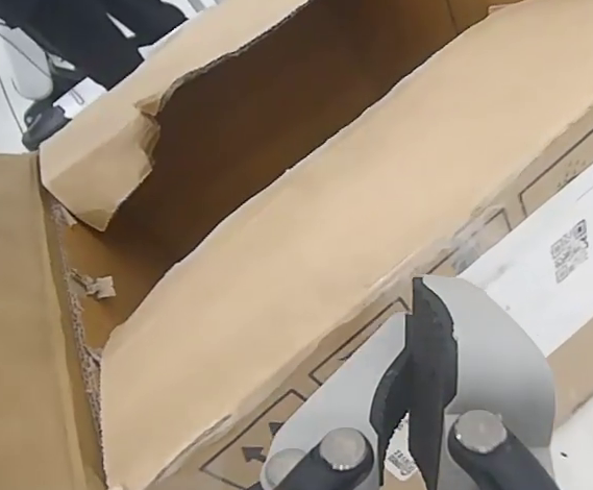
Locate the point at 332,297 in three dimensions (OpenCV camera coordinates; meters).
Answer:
(0.009, 0.015, 0.144)

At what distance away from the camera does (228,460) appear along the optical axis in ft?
0.47

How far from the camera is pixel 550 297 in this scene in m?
0.17

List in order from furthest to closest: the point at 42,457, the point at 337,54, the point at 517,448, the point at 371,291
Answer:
the point at 337,54
the point at 42,457
the point at 371,291
the point at 517,448

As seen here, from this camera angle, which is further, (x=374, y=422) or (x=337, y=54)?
(x=337, y=54)

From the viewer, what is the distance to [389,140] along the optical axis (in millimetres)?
186

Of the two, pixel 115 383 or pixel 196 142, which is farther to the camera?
pixel 196 142

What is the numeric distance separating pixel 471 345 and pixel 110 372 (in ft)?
0.48

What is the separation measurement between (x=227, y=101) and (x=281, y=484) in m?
0.29

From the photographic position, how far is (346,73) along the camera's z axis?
350mm

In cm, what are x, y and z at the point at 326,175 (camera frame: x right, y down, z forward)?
(1.0, -2.5, 19.6)

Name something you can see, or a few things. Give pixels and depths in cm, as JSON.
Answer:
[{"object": "box", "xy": [438, 99], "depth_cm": 18.5}]

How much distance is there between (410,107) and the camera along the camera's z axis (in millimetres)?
194

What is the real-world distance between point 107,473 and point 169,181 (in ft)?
0.73

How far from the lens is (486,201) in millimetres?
133

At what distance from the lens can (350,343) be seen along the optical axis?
0.453 feet

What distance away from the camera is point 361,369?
102 millimetres
